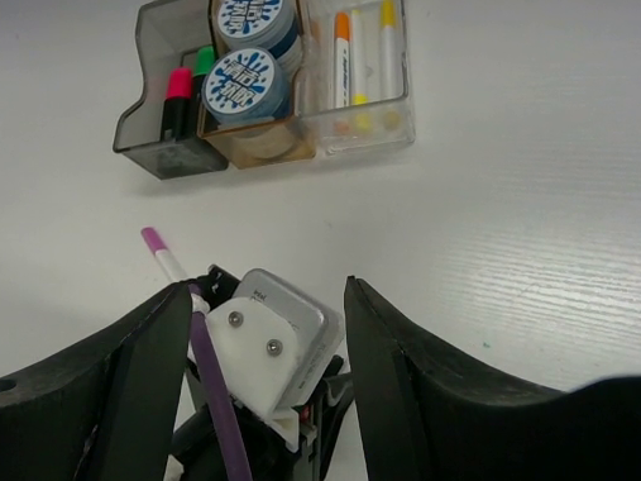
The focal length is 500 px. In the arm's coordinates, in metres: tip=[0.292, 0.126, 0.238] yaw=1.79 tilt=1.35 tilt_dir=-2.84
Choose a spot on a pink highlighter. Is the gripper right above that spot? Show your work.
Pink highlighter: pixel (178, 86)
Going straight down, the gripper lands at: (305, 320)
Error right in the picture ≈ -0.172 m
Error up in the picture ≈ 0.284 m
Picture right, in the arm's axes = (cos(yaw), sin(yaw)) = (cos(1.79), sin(1.79)) = (-0.217, 0.976)
Picture up, in the arm's axes = (-sin(yaw), cos(yaw)) = (-0.976, -0.217)
Move = error right × picture right + error up × picture up = -0.172 × (-0.217, 0.976) + 0.284 × (-0.976, -0.217) = (-0.240, -0.229) m
Target = tip + move = (0.292, 0.126) + (-0.240, -0.229) = (0.052, -0.103) m
Distance to move = √((-0.240)² + (-0.229)²) = 0.332 m
Lined up (within 0.02 m)? 0.332 ≥ 0.02, so no
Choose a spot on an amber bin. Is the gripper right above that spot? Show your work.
Amber bin: pixel (273, 147)
Going straight down, the gripper lands at: (305, 320)
Error right in the picture ≈ -0.073 m
Error up in the picture ≈ 0.186 m
Picture right, in the arm's axes = (cos(yaw), sin(yaw)) = (cos(1.79), sin(1.79)) = (-0.217, 0.976)
Picture up, in the arm's axes = (-sin(yaw), cos(yaw)) = (-0.976, -0.217)
Move = error right × picture right + error up × picture up = -0.073 × (-0.217, 0.976) + 0.186 × (-0.976, -0.217) = (-0.166, -0.112) m
Target = tip + move = (0.292, 0.126) + (-0.166, -0.112) = (0.126, 0.014) m
Distance to move = √((-0.166)² + (-0.112)²) = 0.200 m
Lined up (within 0.02 m)? 0.200 ≥ 0.02, so no
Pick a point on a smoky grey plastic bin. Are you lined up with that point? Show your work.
Smoky grey plastic bin: pixel (147, 47)
Going straight down, the gripper lands at: (305, 320)
Error right in the picture ≈ -0.190 m
Error up in the picture ≈ 0.314 m
Picture right, in the arm's axes = (cos(yaw), sin(yaw)) = (cos(1.79), sin(1.79)) = (-0.217, 0.976)
Picture up, in the arm's axes = (-sin(yaw), cos(yaw)) = (-0.976, -0.217)
Move = error right × picture right + error up × picture up = -0.190 × (-0.217, 0.976) + 0.314 × (-0.976, -0.217) = (-0.265, -0.254) m
Target = tip + move = (0.292, 0.126) + (-0.265, -0.254) = (0.027, -0.128) m
Distance to move = √((-0.265)² + (-0.254)²) = 0.367 m
Lined up (within 0.02 m)? 0.367 ≥ 0.02, so no
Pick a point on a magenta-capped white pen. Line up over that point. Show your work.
Magenta-capped white pen: pixel (161, 255)
Going straight down, the gripper lands at: (305, 320)
Error right in the picture ≈ -0.188 m
Error up in the picture ≈ 0.121 m
Picture right, in the arm's axes = (cos(yaw), sin(yaw)) = (cos(1.79), sin(1.79)) = (-0.217, 0.976)
Picture up, in the arm's axes = (-sin(yaw), cos(yaw)) = (-0.976, -0.217)
Move = error right × picture right + error up × picture up = -0.188 × (-0.217, 0.976) + 0.121 × (-0.976, -0.217) = (-0.077, -0.210) m
Target = tip + move = (0.292, 0.126) + (-0.077, -0.210) = (0.215, -0.084) m
Distance to move = √((-0.077)² + (-0.210)²) = 0.224 m
Lined up before moving (within 0.02 m)? 0.224 ≥ 0.02, so no
